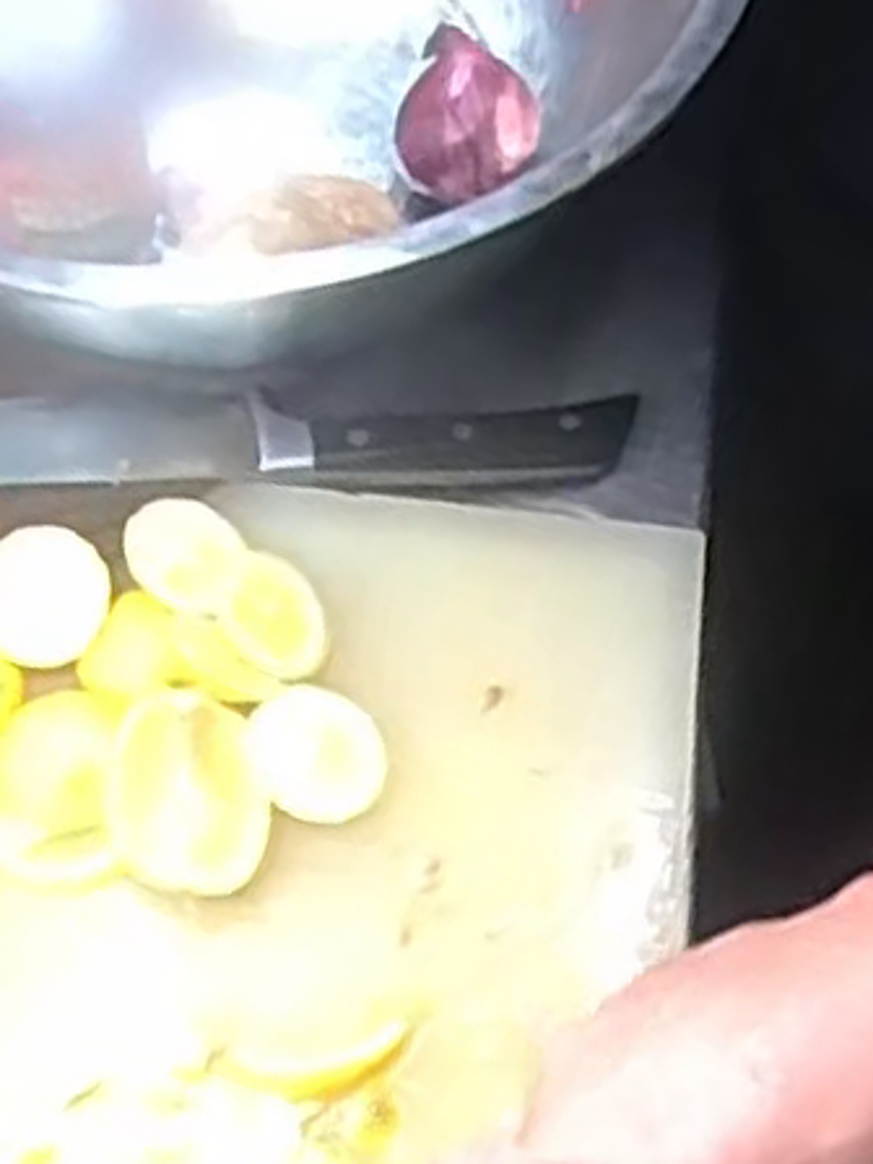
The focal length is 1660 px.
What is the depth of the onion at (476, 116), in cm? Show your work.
Opposite edges: (453, 24), (453, 207)
Physical size ≈ 6.8 cm
Apparent size = 207 − 24 = 183 px
Distance from the camera = focal length × physical size ÷ apparent size = 1660 × 6.8 ÷ 183 = 61.7 cm
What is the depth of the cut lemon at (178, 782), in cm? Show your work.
Opposite edges: (188, 691), (188, 897)
Physical size ≈ 6.4 cm
Apparent size = 897 − 691 = 206 px
Distance from the camera = focal length × physical size ÷ apparent size = 1660 × 6.4 ÷ 206 = 51.6 cm
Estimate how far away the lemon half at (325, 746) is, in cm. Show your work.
Opposite edges: (247, 754), (387, 754)
Physical size ≈ 4.4 cm
Apparent size = 387 − 247 = 140 px
Distance from the camera = focal length × physical size ÷ apparent size = 1660 × 4.4 ÷ 140 = 52.2 cm
